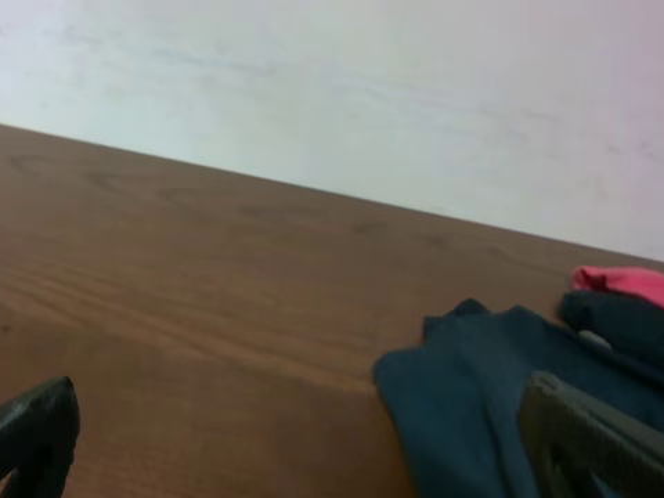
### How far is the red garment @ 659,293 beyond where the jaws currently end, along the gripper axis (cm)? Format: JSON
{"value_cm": 25.7}

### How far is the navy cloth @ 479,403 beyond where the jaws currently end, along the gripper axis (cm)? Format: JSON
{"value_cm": 13.3}

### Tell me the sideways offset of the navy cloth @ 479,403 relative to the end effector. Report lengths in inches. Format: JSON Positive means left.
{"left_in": -4.3}

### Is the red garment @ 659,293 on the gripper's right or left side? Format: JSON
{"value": "right"}

